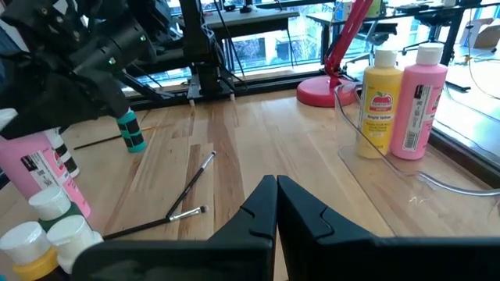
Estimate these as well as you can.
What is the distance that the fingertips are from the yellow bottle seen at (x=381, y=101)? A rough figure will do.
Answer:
30 cm
